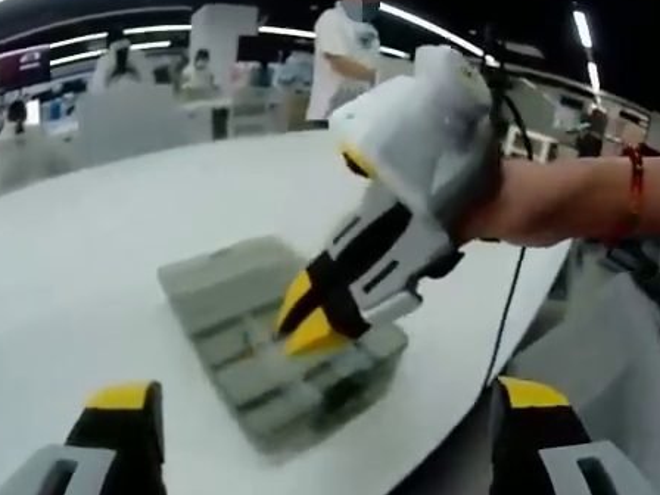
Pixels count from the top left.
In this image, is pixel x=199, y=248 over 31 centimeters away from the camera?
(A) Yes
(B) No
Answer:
A
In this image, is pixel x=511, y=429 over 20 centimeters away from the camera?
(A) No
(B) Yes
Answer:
A
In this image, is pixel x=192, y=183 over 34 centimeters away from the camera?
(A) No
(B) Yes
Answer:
B
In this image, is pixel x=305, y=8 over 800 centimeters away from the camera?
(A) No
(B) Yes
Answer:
A
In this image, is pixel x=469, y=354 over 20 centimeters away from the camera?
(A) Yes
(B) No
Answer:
A
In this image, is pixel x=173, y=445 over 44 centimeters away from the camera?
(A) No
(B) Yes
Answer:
A
